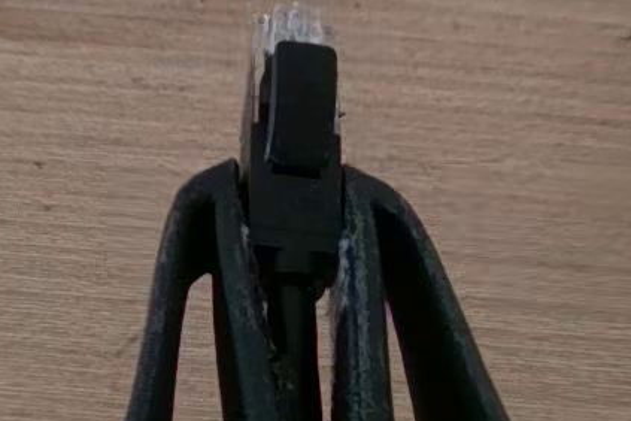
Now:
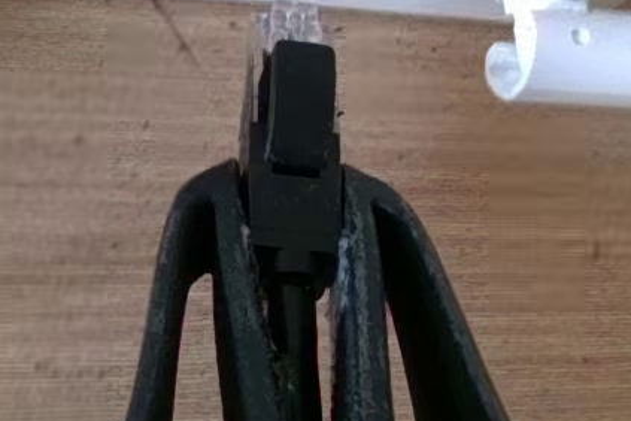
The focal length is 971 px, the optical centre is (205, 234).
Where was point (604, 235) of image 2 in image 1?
out of view
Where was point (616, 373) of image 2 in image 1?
out of view
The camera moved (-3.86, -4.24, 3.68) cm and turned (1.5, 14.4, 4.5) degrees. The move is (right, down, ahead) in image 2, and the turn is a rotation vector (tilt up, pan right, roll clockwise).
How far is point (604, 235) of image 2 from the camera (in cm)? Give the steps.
Same point in image 1: out of view, so can't triangulate
Estimated depth ≈ 17.4 cm
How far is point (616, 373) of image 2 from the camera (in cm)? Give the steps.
Same point in image 1: out of view, so can't triangulate
Estimated depth ≈ 16.6 cm
